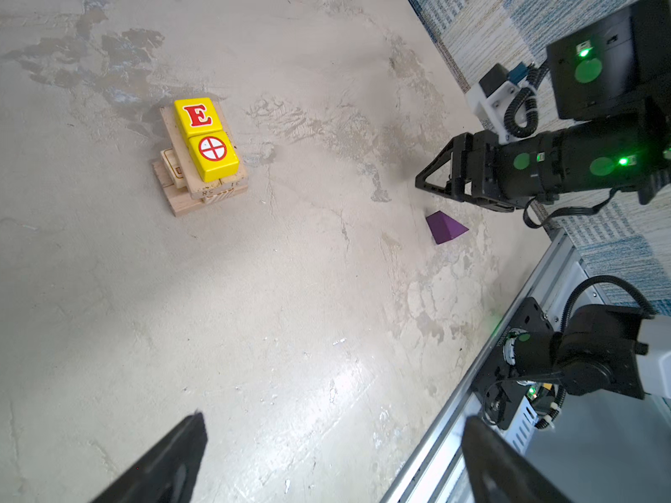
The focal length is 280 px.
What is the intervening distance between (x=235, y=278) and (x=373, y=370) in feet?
0.590

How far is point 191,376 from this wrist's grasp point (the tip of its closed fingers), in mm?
205

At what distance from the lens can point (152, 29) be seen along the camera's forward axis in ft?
0.996

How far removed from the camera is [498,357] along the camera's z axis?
404mm

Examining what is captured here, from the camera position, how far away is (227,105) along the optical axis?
322 millimetres

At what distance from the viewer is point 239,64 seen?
0.341 m

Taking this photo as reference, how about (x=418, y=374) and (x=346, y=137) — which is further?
(x=346, y=137)

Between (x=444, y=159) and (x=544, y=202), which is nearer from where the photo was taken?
(x=544, y=202)

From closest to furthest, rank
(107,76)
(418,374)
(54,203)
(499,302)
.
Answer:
1. (54,203)
2. (107,76)
3. (418,374)
4. (499,302)

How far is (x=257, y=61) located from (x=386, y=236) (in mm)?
268

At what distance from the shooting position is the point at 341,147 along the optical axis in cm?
38.1

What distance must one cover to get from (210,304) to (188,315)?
20mm

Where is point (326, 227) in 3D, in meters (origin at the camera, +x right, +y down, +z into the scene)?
(-0.012, -0.028, 0.342)

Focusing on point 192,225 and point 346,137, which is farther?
point 346,137

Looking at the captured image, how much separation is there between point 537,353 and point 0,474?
519 millimetres

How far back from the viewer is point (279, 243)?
31.2 centimetres

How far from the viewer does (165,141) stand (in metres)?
0.283

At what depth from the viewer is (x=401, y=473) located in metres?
0.313

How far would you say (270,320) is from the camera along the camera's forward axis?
289 millimetres

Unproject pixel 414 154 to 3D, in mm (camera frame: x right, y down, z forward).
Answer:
(123, -143, 441)

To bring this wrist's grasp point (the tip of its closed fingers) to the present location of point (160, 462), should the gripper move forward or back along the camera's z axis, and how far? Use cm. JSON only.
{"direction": "back", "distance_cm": 2.8}

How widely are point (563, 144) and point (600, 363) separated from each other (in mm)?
216

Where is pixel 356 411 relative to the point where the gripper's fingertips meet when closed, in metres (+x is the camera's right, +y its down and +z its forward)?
(0.024, 0.112, 0.211)

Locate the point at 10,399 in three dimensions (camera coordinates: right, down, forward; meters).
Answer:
(-0.229, 0.098, 0.200)

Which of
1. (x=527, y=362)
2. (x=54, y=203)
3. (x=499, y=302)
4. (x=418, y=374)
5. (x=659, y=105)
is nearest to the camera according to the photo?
(x=659, y=105)

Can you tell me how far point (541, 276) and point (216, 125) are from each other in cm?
56.5

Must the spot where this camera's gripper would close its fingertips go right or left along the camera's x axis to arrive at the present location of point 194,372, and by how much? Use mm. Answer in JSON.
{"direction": "left", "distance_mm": 123}
